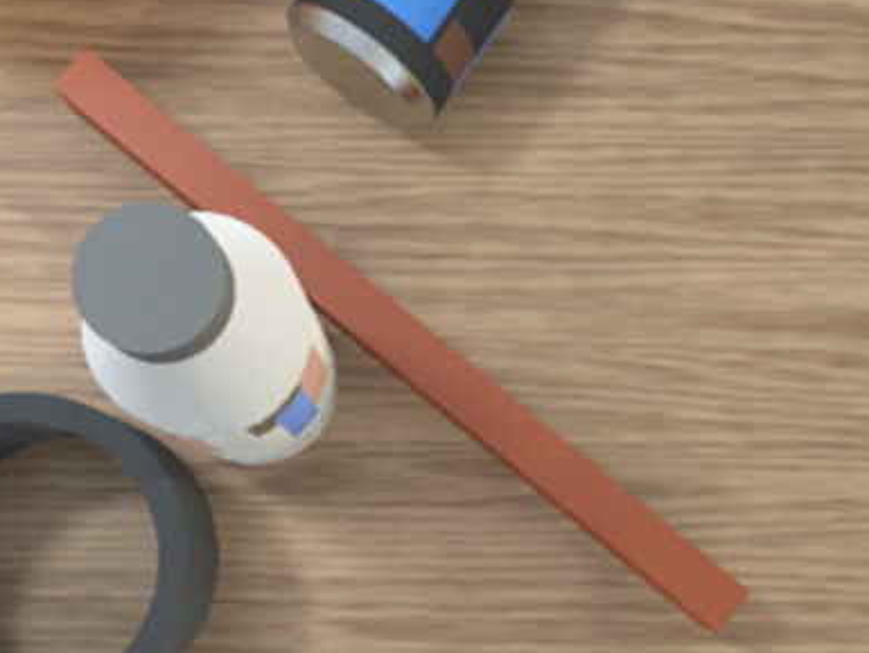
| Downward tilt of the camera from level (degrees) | 79 |
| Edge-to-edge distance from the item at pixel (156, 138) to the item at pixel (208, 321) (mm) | 4 |
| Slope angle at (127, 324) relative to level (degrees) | 0 |
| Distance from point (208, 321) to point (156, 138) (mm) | 151 |
